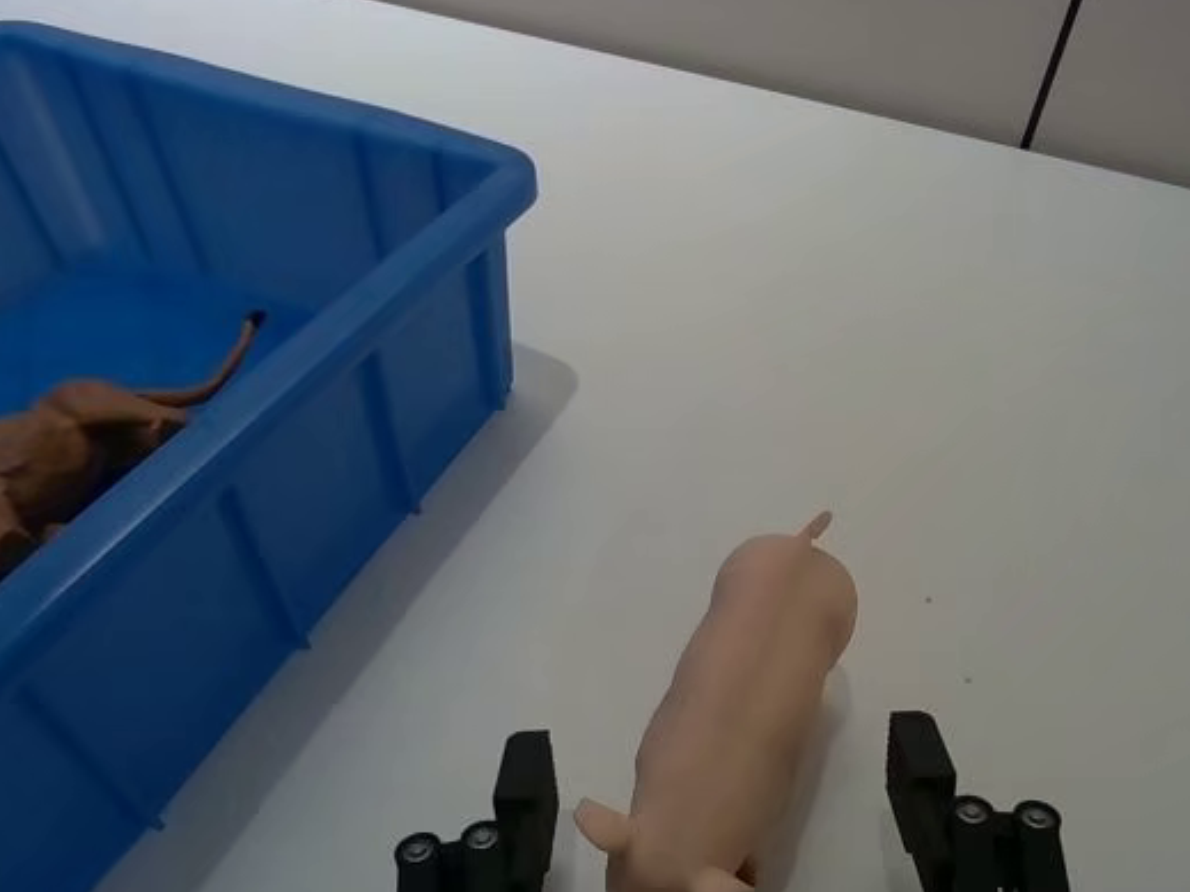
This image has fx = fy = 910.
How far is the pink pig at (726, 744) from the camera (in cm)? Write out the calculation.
Actual size ≈ 2.8 cm
Edge pixels: (660, 704), (797, 787)
Size in the image = √((797 - 660)² + (787 - 704)²) = 160 px
Depth = focal length · actual size / size in the image = 910 · 2.8 / 160 = 15.9 cm
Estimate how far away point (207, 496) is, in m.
0.155
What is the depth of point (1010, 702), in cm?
21.3
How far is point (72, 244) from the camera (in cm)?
29.1
